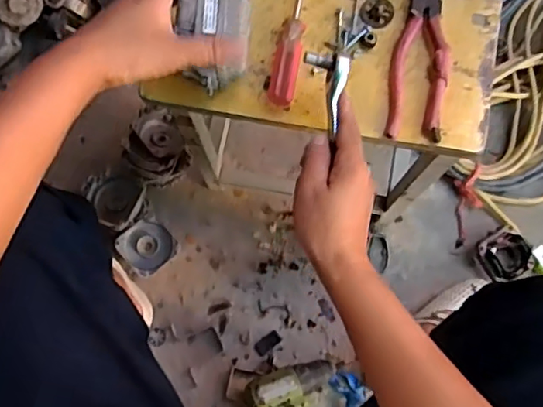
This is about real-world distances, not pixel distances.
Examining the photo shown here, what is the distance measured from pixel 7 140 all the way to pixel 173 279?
597mm

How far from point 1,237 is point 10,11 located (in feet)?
2.29

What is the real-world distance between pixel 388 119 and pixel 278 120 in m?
0.10

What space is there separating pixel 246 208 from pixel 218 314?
0.18m

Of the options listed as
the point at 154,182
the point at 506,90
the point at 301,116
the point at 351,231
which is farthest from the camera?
the point at 506,90

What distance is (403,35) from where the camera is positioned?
553mm

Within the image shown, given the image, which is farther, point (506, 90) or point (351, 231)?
point (506, 90)

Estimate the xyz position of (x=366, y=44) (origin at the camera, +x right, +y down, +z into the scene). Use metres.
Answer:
(0.093, -0.155, 0.560)

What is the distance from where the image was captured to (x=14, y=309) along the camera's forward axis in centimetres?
46.0

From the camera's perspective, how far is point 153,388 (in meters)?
0.54

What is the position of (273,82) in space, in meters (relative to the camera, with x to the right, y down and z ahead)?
(0.001, -0.113, 0.537)

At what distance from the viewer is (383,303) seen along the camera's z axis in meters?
0.43

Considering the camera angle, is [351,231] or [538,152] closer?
[351,231]

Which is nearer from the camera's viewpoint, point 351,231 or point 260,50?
point 351,231

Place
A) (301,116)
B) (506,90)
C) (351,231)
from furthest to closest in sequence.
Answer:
(506,90), (301,116), (351,231)

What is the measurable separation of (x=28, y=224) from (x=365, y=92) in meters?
0.32

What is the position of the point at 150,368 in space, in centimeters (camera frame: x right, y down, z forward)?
(-11.5, 15.8, 55.0)

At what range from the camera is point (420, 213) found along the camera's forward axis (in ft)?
3.18

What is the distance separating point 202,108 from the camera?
0.56 meters

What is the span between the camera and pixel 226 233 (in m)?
0.97

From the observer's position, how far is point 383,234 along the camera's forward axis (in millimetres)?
957

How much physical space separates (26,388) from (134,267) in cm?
48.6

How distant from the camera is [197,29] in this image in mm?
478
